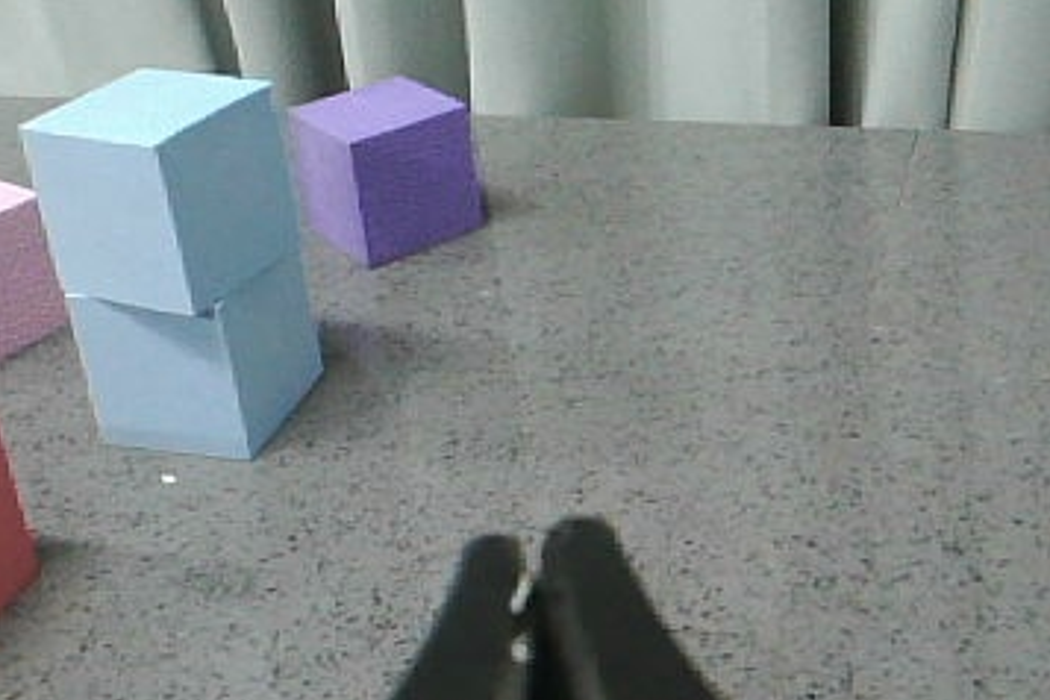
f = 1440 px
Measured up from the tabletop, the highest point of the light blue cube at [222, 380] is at 0.051 metres.
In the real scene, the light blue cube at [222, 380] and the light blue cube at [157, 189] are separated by 0.076 metres, point to point.
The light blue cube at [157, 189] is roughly 0.081 metres across.
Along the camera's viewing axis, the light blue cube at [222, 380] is 0.493 metres out.
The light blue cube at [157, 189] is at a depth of 0.453 metres.
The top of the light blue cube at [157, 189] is 0.122 metres above the tabletop.
